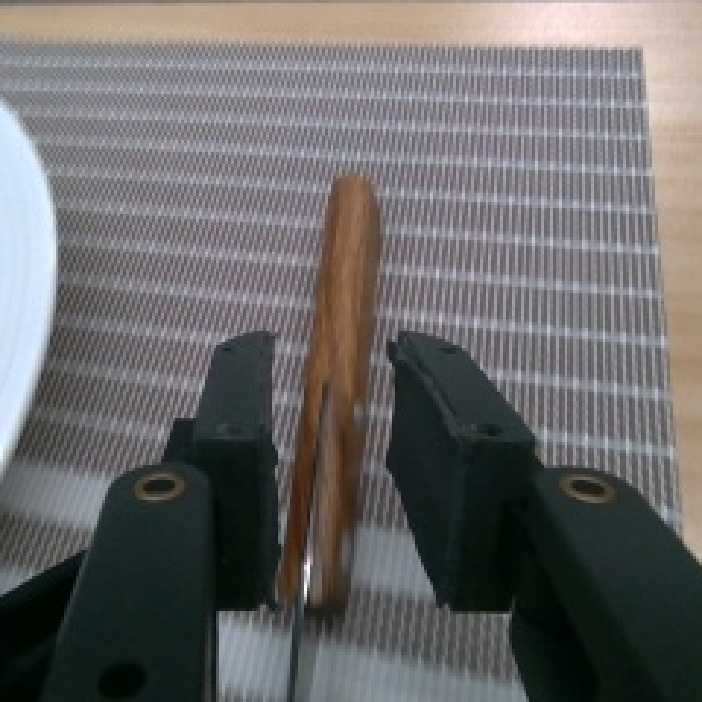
**Swinging the camera right or left: which one points it more away from the striped placemat at (197, 138)?**
right

**If the arm reached for the image centre instead of the striped placemat at (197, 138), which way would it be off from the striped placemat at (197, 138), right or left?**
right

